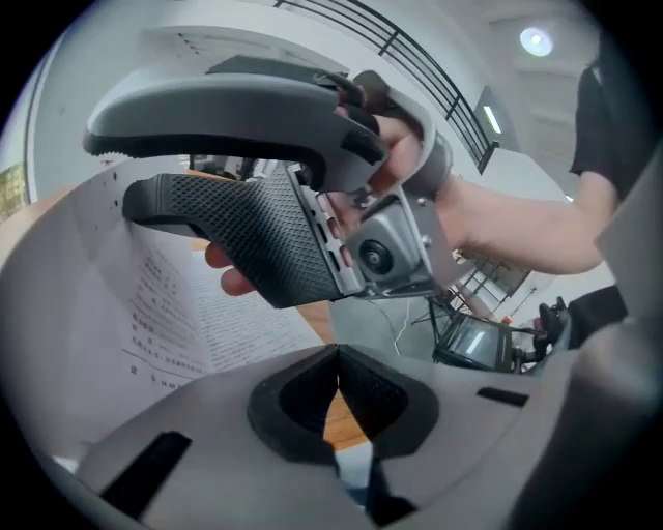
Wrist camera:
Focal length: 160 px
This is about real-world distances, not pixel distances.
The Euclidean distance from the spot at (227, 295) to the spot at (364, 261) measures 189 millimetres.
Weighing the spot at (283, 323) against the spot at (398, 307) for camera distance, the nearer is the spot at (283, 323).
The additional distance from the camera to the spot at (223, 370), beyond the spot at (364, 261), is 30 millimetres.
